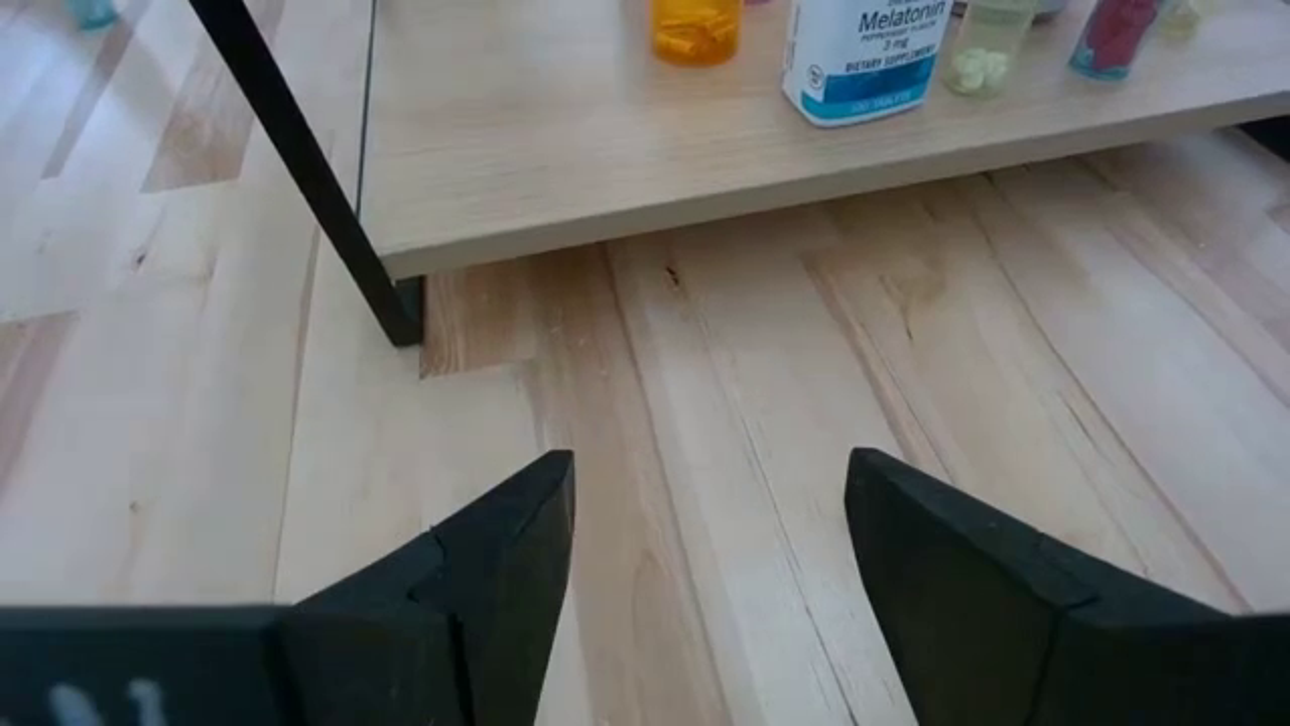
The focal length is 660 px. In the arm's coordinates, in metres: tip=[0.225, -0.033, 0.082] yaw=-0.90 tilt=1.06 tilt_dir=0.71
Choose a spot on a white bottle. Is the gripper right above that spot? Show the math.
White bottle: pixel (861, 41)
Going straight down, the gripper lands at: (719, 653)
Offset right in the picture ≈ 0.054 m
Offset up in the picture ≈ 0.165 m
Picture right, in the arm's axes = (cos(yaw), sin(yaw)) = (cos(-0.90), sin(-0.90)) = (0.622, -0.783)
Picture up, in the arm's axes = (-sin(yaw), cos(yaw)) = (0.783, 0.622)
Move = offset right · picture right + offset up · picture up = 0.054 · (0.622, -0.783) + 0.165 · (0.783, 0.622) = (0.163, 0.060) m
Goal = tip + move = (0.225, -0.033) + (0.163, 0.060) = (0.388, 0.027) m
Length of the move = √(0.163² + 0.060²) = 0.174 m
Lined up (within 0.02 m)? 0.174 ≥ 0.02, so no
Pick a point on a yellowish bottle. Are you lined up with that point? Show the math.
Yellowish bottle: pixel (688, 43)
Going straight down, the gripper lands at: (719, 653)
Offset right in the picture ≈ -0.002 m
Offset up in the picture ≈ 0.221 m
Picture right, in the arm's axes = (cos(yaw), sin(yaw)) = (cos(-0.90), sin(-0.90)) = (0.622, -0.783)
Picture up, in the arm's axes = (-sin(yaw), cos(yaw)) = (0.783, 0.622)
Move = offset right · picture right + offset up · picture up = -0.002 · (0.622, -0.783) + 0.221 · (0.783, 0.622) = (0.172, 0.139) m
Goal = tip + move = (0.225, -0.033) + (0.172, 0.139) = (0.397, 0.106) m
Length of the move = √(0.172² + 0.139²) = 0.221 m
Lined up (within 0.02 m)? 0.221 ≥ 0.02, so no
